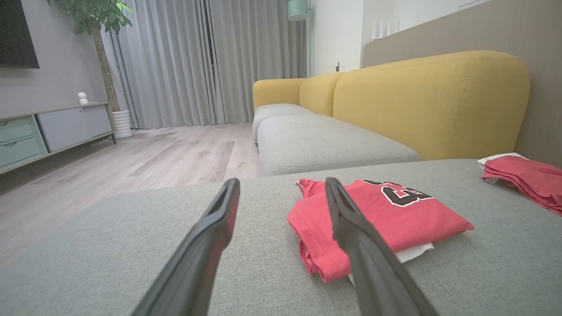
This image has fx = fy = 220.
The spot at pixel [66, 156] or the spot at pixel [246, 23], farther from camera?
spot at pixel [246, 23]
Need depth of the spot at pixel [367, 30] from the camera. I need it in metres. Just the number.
1.72
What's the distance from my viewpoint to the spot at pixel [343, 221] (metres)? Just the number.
0.08
